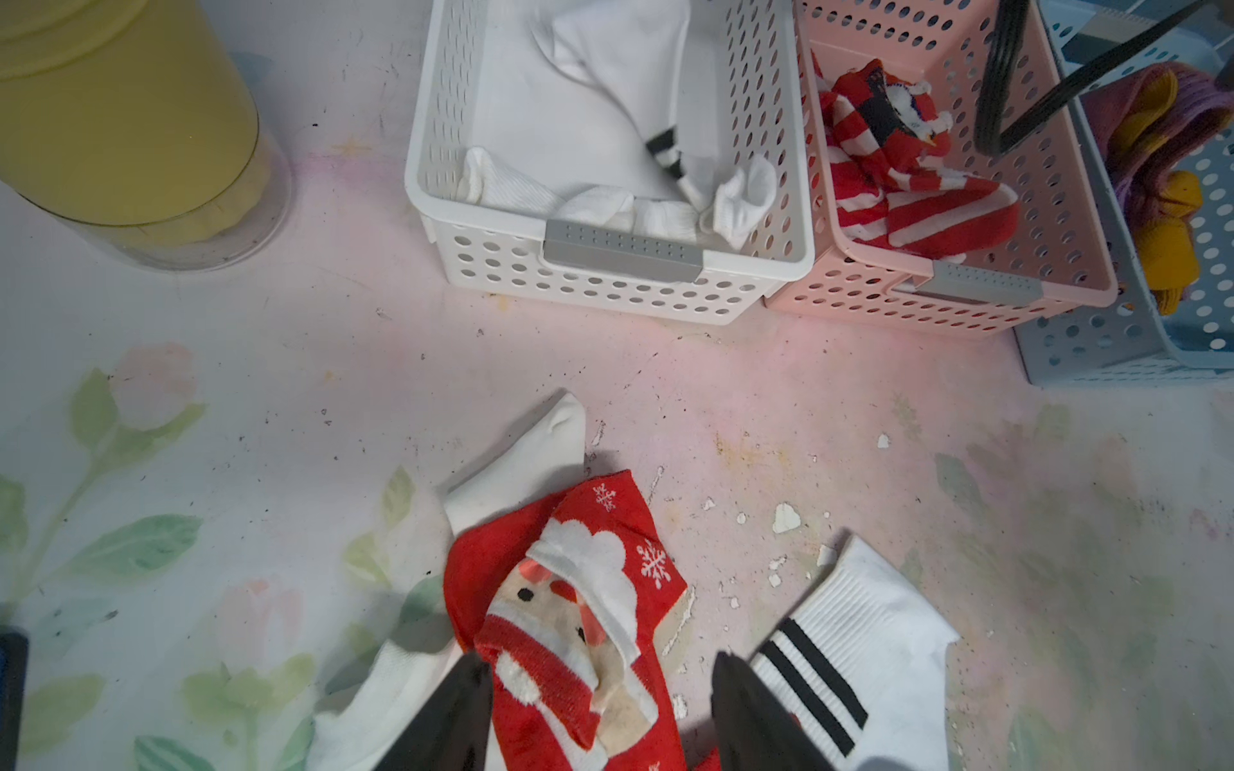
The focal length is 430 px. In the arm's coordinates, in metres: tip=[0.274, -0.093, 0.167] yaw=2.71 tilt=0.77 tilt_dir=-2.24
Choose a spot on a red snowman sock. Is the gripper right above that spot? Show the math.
Red snowman sock: pixel (576, 602)
Where the gripper would land: (546, 596)
Offset right in the image ≈ 0.013 m
Offset up in the image ≈ -0.003 m
Image right, in the arm's axes = (cos(yaw), sin(yaw)) = (cos(2.71), sin(2.71)) = (-0.908, 0.418)
Image up, in the arm's axes = (-sin(yaw), cos(yaw)) = (-0.418, -0.908)
Move = offset right · image right + offset up · image up = 0.013 · (-0.908, 0.418) + (-0.003) · (-0.418, -0.908) = (-0.011, 0.008) m
Goal = tip + move = (0.274, -0.093) + (-0.011, 0.008) = (0.263, -0.085) m
Length of the move = √((-0.011)² + 0.008²) = 0.014 m
Lined up (within 0.02 m)? 0.014 < 0.02, so yes
